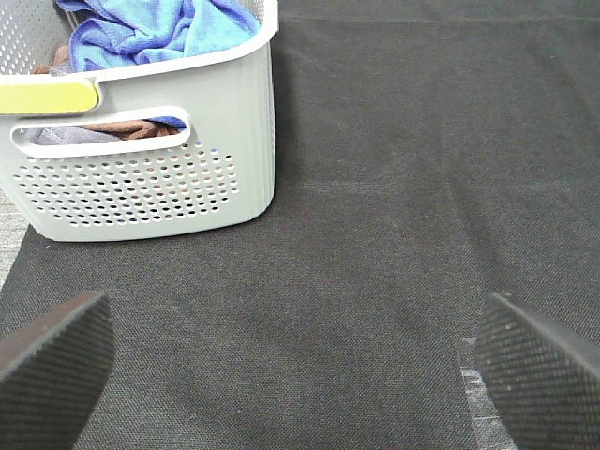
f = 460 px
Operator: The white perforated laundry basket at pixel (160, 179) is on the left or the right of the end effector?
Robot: Left, no doubt.
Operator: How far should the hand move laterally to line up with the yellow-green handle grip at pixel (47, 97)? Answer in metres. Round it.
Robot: 0.15 m left to line up with the yellow-green handle grip at pixel (47, 97).
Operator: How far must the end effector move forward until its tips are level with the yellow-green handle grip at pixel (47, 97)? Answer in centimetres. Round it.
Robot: I'd say 19 cm.
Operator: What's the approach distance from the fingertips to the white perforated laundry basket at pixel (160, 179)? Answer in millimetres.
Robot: Close to 256 mm.
